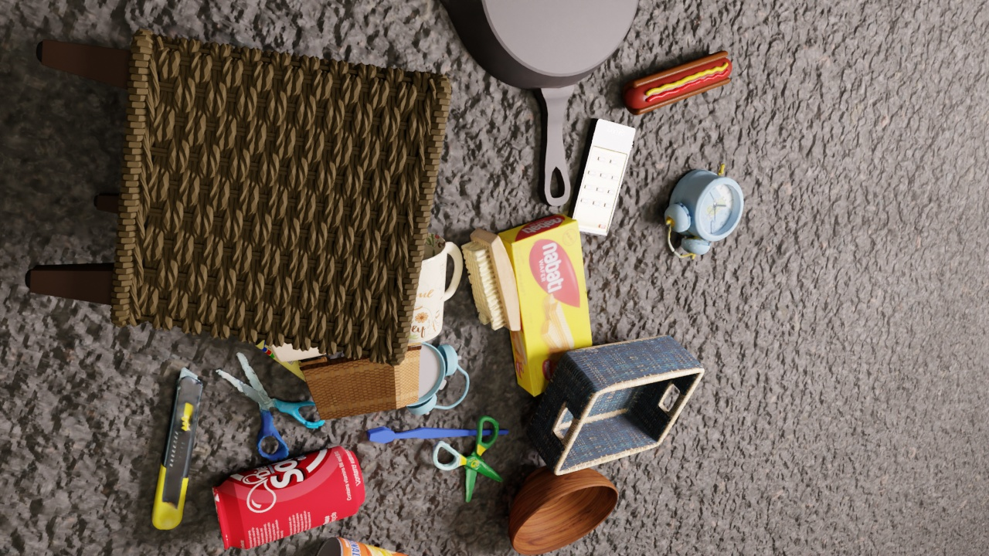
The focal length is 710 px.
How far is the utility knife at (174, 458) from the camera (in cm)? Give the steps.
Edge pixels: (193, 372), (164, 529)
Physical span across the view ~ 15.7 cm
Span in pixels = sqrt((193 - 164)**2 + (529 - 372)**2) = 160 px
Distance from the camera = focal length * physical span / span in pixels = 710 * 15.7 / 160 = 69.7 cm
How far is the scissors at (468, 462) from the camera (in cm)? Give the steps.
Edge pixels: (434, 465), (498, 423)
Physical span across the view ~ 9.3 cm
Span in pixels = sqrt((498 - 434)**2 + (465 - 423)**2) = 77 px
Distance from the camera = focal length * physical span / span in pixels = 710 * 9.3 / 77 = 85.8 cm
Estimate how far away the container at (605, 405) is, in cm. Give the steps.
Edge pixels: (529, 424), (704, 371)
Physical span across the view ~ 22.5 cm
Span in pixels = sqrt((704 - 529)**2 + (424 - 371)**2) = 183 px
Distance from the camera = focal length * physical span / span in pixels = 710 * 22.5 / 183 = 87.3 cm
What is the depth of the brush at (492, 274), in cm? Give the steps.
Edge pixels: (480, 228), (504, 327)
Physical span across the view ~ 11.2 cm
Span in pixels = sqrt((504 - 480)**2 + (327 - 228)**2) = 102 px
Distance from the camera = focal length * physical span / span in pixels = 710 * 11.2 / 102 = 78.0 cm
